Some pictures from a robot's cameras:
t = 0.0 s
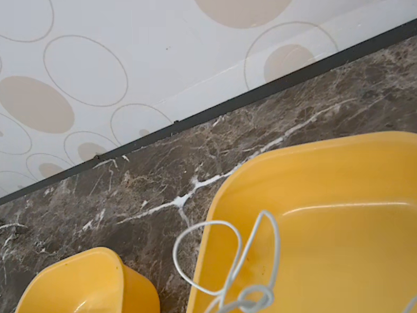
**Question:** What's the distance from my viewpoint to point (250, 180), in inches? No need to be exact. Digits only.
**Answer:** 11

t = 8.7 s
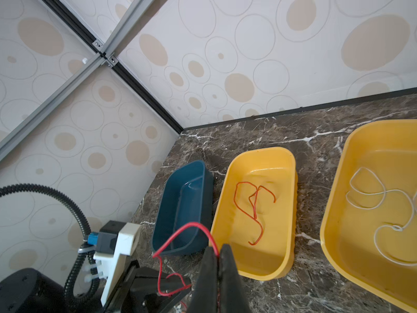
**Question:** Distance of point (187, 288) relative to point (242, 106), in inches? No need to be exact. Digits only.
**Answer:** 21

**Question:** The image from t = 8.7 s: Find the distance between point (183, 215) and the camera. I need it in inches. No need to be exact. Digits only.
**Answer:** 21

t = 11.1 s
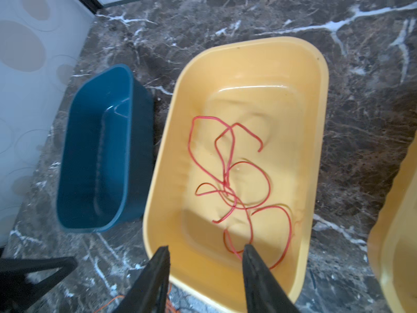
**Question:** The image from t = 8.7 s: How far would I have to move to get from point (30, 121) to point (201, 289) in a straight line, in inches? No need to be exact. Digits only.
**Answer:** 29

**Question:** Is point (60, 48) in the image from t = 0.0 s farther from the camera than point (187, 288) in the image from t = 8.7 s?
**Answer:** yes

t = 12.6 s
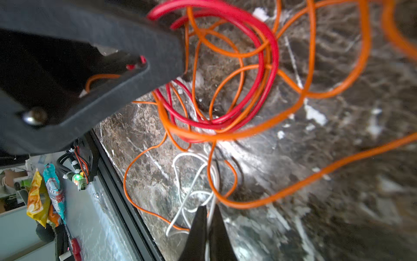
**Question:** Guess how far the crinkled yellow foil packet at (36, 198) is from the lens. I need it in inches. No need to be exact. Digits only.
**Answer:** 17

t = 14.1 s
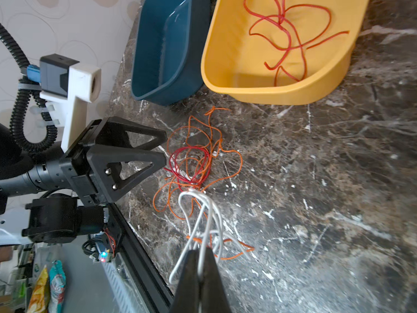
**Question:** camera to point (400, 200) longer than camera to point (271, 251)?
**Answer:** no

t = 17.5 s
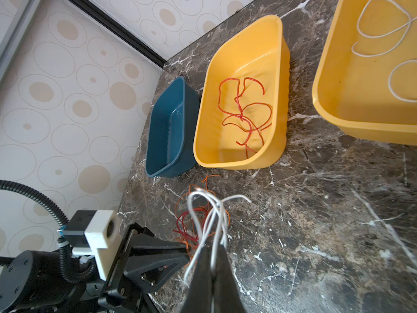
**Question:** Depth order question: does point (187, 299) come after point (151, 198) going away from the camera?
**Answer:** no

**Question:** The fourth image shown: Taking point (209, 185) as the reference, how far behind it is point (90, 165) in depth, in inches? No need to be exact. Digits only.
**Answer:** 5

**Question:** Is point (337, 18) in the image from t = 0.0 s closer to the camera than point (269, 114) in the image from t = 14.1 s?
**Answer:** no

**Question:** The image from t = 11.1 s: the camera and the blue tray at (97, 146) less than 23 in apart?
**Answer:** yes

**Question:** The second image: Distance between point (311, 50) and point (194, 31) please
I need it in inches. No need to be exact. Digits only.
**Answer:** 12

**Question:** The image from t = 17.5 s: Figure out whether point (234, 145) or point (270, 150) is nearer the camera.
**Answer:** point (270, 150)

